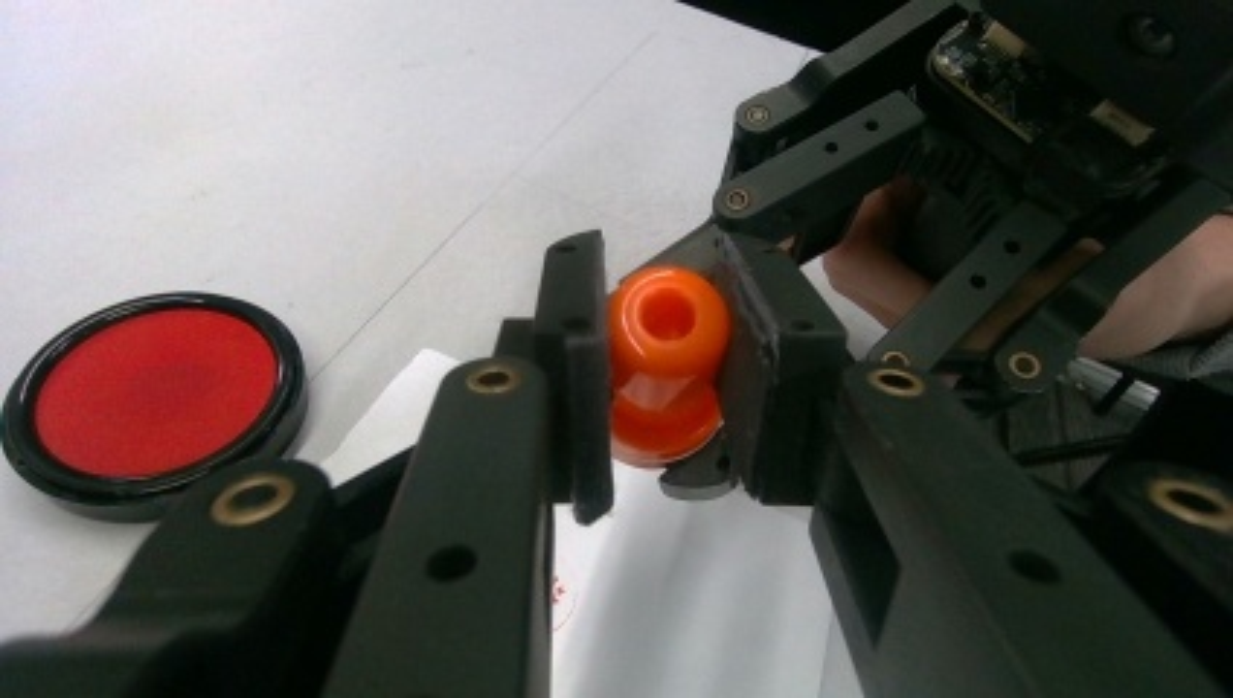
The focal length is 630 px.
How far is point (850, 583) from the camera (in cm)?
7.3
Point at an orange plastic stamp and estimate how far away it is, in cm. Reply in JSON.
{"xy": [670, 327], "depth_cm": 10.0}
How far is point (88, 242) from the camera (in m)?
0.209
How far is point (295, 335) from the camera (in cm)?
20.3
